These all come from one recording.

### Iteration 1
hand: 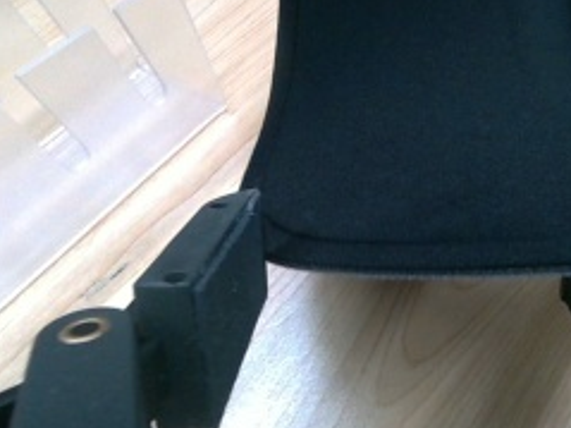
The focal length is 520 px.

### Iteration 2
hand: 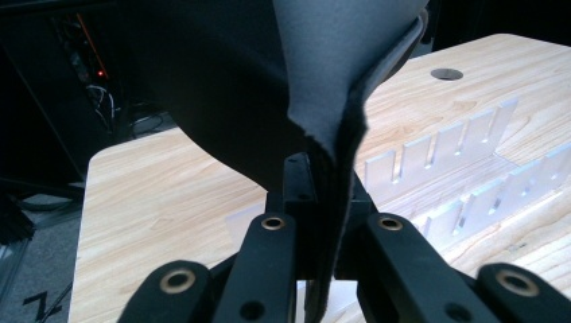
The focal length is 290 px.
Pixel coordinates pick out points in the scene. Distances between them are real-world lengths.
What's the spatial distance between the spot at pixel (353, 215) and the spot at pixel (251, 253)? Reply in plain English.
Straight-line distance, the spot at pixel (353, 215) to the spot at pixel (251, 253): 3 centimeters.
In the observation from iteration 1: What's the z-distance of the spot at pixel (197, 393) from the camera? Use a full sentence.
The spot at pixel (197, 393) appears at a camera distance of 9 centimeters.
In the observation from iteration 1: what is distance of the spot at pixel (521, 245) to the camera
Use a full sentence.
The distance between the lens and the spot at pixel (521, 245) is 11 centimeters.
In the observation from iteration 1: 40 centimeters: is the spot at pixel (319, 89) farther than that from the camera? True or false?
False.
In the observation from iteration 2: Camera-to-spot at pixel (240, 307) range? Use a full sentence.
The distance from the camera to the spot at pixel (240, 307) is 5 centimeters.
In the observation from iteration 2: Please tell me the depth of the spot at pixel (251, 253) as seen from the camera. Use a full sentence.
Measured from the camera, the spot at pixel (251, 253) is 6 centimeters away.
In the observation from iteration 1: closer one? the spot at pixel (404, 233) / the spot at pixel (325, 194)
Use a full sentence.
In the comparison between the spot at pixel (404, 233) and the spot at pixel (325, 194), the closer to the camera is the spot at pixel (404, 233).
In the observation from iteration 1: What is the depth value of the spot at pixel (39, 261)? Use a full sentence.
The z-distance from the camera to the spot at pixel (39, 261) is 23 centimeters.
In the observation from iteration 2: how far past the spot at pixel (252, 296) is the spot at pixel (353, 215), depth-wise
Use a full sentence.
Relative to the camera, the spot at pixel (353, 215) is deeper than the spot at pixel (252, 296) by 3 centimeters.
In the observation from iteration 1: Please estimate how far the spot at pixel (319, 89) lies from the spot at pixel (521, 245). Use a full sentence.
The vector from the spot at pixel (319, 89) to the spot at pixel (521, 245) has a length of 10 centimeters.
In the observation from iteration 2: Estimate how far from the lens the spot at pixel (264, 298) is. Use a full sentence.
The range from the camera to the spot at pixel (264, 298) is 5 centimeters.
